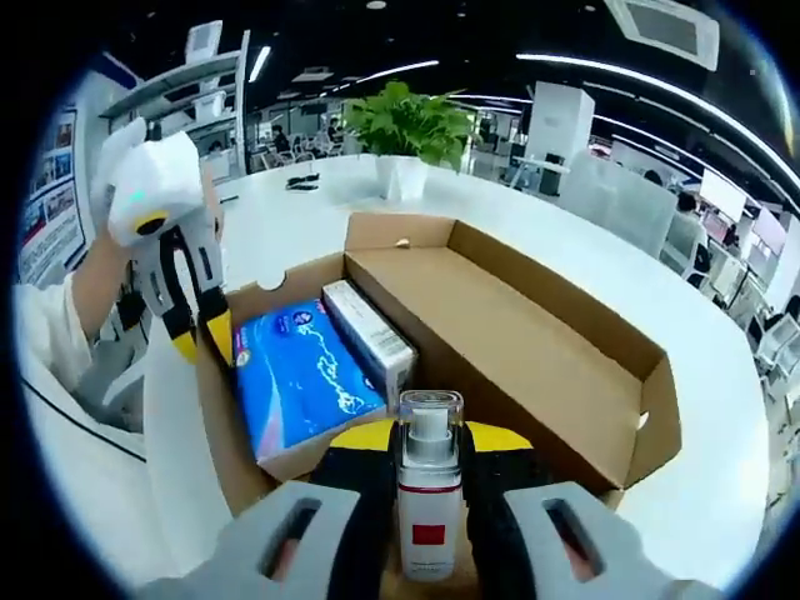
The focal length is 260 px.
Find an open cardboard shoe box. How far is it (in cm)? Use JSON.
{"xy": [539, 333], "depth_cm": 21.1}
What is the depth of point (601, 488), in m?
0.091
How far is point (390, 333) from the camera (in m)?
0.201
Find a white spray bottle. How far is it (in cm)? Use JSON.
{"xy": [429, 501], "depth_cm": 7.8}
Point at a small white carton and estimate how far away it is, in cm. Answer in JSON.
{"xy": [371, 336], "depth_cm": 19.7}
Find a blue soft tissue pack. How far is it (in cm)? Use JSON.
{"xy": [298, 373], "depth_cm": 17.3}
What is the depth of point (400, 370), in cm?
18.6
